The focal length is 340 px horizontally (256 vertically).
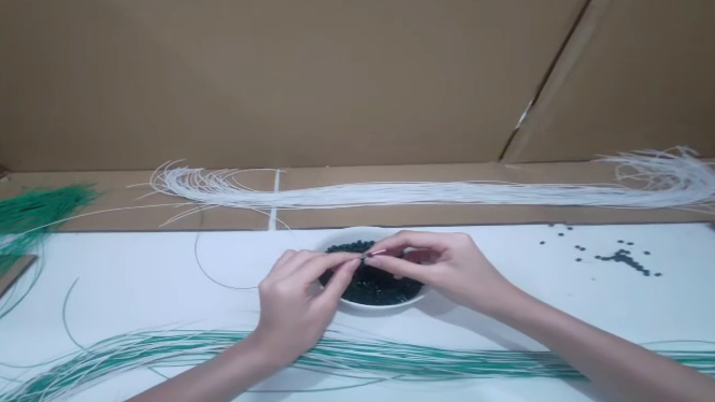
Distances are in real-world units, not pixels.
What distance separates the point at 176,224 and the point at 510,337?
0.381 metres

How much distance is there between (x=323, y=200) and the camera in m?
0.458

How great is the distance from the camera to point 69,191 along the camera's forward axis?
0.428m

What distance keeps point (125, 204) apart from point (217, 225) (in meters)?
0.144

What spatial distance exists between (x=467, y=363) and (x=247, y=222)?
29.2cm

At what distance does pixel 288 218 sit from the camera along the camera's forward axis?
0.429 meters

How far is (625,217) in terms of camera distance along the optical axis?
0.476m

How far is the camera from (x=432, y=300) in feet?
1.119

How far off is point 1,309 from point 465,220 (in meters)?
0.520

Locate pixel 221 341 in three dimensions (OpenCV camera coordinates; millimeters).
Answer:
(-116, 160, 272)

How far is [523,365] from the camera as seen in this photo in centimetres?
28.4

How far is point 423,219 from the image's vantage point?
1.484 ft

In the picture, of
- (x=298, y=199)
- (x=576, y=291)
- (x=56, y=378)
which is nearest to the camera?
(x=56, y=378)

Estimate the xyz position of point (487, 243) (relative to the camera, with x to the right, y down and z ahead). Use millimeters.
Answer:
(142, 64, 412)

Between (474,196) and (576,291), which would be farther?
(474,196)

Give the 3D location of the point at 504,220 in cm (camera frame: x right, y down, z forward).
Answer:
(17.4, 3.3, 45.2)

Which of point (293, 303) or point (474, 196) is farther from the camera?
point (474, 196)

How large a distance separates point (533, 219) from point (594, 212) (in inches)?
3.12

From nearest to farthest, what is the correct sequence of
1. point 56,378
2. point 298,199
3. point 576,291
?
1. point 56,378
2. point 576,291
3. point 298,199

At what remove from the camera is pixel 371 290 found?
12.42 inches

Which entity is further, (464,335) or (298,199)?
(298,199)

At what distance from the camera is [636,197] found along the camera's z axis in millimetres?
500

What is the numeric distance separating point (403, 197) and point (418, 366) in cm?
26.6
